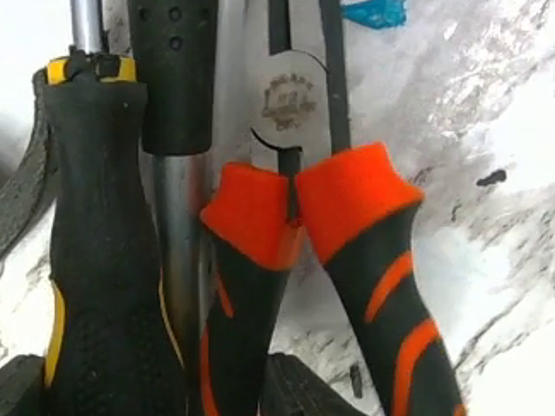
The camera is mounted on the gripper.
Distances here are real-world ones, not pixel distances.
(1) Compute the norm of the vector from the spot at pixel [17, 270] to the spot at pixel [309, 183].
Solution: approx. 0.077 m
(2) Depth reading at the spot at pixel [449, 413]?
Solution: approx. 0.131 m
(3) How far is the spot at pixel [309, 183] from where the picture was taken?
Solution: approx. 0.133 m
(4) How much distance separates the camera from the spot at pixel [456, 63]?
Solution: approx. 0.148 m
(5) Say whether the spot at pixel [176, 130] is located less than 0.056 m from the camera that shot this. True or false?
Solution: false
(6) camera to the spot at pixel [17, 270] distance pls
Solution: approx. 0.159 m
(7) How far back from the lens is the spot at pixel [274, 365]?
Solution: approx. 0.135 m
